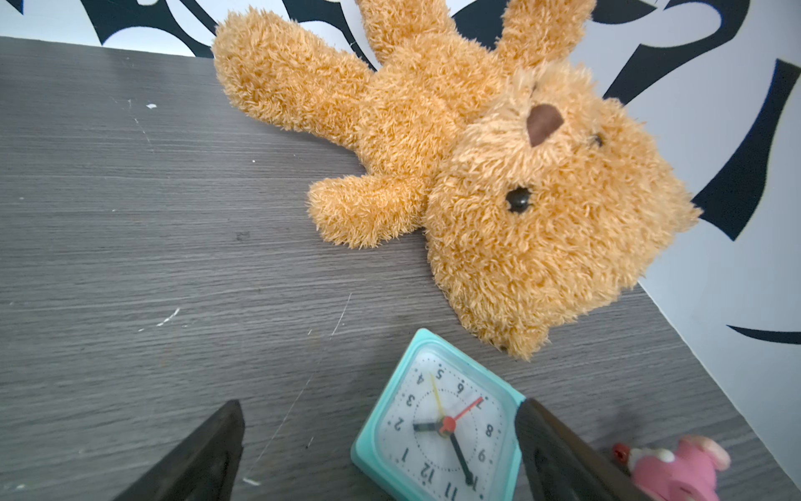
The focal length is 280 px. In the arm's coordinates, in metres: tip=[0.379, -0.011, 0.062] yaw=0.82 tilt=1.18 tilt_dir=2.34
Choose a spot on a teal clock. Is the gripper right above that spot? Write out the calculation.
Teal clock: at (442, 425)
Going straight down, the gripper lands at: (381, 426)
Offset right in the image ≈ 0.026 m
Offset up in the image ≈ 0.002 m
Image right, in the arm's axes = (cos(yaw), sin(yaw)) = (cos(0.82), sin(0.82)) = (0.682, 0.731)
Image up, in the arm's axes = (-sin(yaw), cos(yaw)) = (-0.731, 0.682)
Move = offset right * image right + offset up * image up = 0.026 * (0.682, 0.731) + 0.002 * (-0.731, 0.682) = (0.016, 0.020) m
Goal = tip + move = (0.379, -0.011) + (0.016, 0.020) = (0.395, 0.009) m
Length of the move = sqrt(0.016^2 + 0.020^2) = 0.026 m
Lined up (within 0.02 m)? 0.026 >= 0.02, so no
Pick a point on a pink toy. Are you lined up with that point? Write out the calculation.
Pink toy: at (677, 468)
Going straight down, the gripper lands at: (381, 426)
Offset right in the image ≈ 0.132 m
Offset up in the image ≈ -0.010 m
Image right, in the arm's axes = (cos(yaw), sin(yaw)) = (cos(0.82), sin(0.82)) = (0.682, 0.731)
Image up, in the arm's axes = (-sin(yaw), cos(yaw)) = (-0.731, 0.682)
Move = offset right * image right + offset up * image up = 0.132 * (0.682, 0.731) + (-0.010) * (-0.731, 0.682) = (0.097, 0.090) m
Goal = tip + move = (0.379, -0.011) + (0.097, 0.090) = (0.476, 0.079) m
Length of the move = sqrt(0.097^2 + 0.090^2) = 0.132 m
Lined up (within 0.02 m)? 0.132 >= 0.02, so no
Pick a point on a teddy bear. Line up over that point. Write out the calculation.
Teddy bear: at (499, 173)
Going straight down, the gripper lands at: (381, 426)
Offset right in the image ≈ 0.049 m
Offset up in the image ≈ 0.090 m
Image right, in the arm's axes = (cos(yaw), sin(yaw)) = (cos(0.82), sin(0.82)) = (0.682, 0.731)
Image up, in the arm's axes = (-sin(yaw), cos(yaw)) = (-0.731, 0.682)
Move = offset right * image right + offset up * image up = 0.049 * (0.682, 0.731) + 0.090 * (-0.731, 0.682) = (-0.032, 0.097) m
Goal = tip + move = (0.379, -0.011) + (-0.032, 0.097) = (0.347, 0.086) m
Length of the move = sqrt((-0.032)^2 + 0.097^2) = 0.102 m
Lined up already (within 0.02 m)? 0.102 >= 0.02, so no
